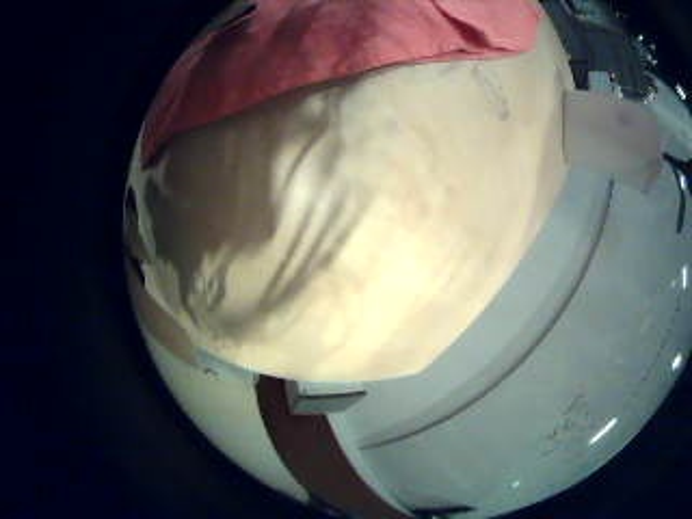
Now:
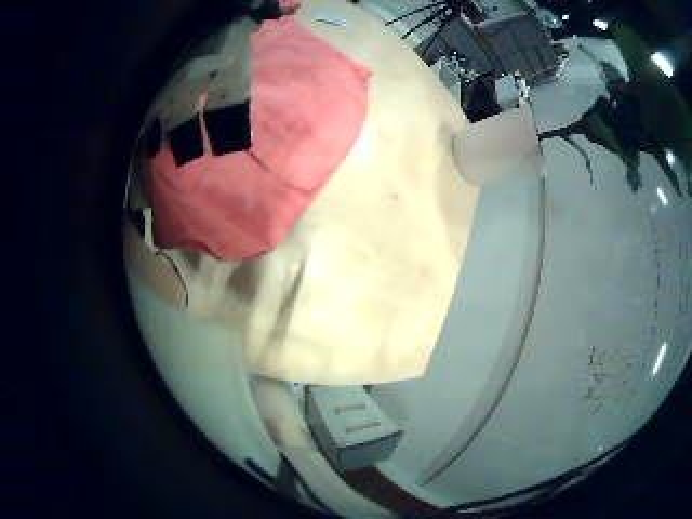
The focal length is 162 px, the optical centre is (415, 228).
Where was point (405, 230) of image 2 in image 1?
[498, 178]
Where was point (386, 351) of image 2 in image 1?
[393, 349]
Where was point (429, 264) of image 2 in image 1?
[499, 246]
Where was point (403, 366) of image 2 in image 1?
[405, 363]
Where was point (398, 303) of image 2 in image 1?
[440, 294]
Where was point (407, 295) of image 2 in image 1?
[457, 283]
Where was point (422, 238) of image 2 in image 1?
[509, 204]
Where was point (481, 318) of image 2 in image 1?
[492, 313]
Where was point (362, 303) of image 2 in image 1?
[386, 287]
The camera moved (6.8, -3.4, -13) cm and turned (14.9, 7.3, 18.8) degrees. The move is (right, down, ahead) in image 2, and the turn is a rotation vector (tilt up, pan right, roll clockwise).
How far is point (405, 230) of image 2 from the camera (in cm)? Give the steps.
Match in image 1: (498, 178)
Lens distortion: too large to triangulate
Depth ≈ 29.8 cm
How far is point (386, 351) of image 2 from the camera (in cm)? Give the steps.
Match in image 1: (393, 349)
Lens distortion: too large to triangulate
Depth ≈ 26.2 cm
